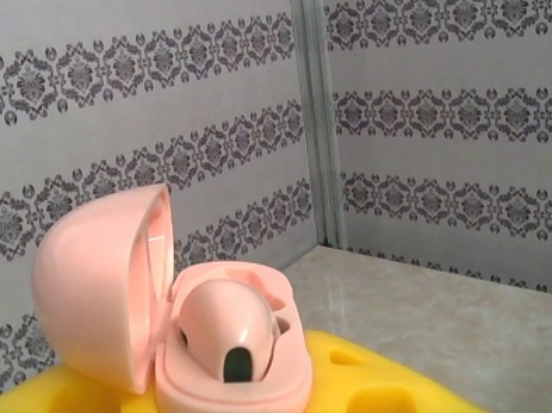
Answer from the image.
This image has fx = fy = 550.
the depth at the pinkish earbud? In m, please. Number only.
0.069
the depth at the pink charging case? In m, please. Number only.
0.064
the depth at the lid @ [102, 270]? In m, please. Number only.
0.066
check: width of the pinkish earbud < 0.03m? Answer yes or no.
Yes.
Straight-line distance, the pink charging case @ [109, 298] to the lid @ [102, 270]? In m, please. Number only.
0.004
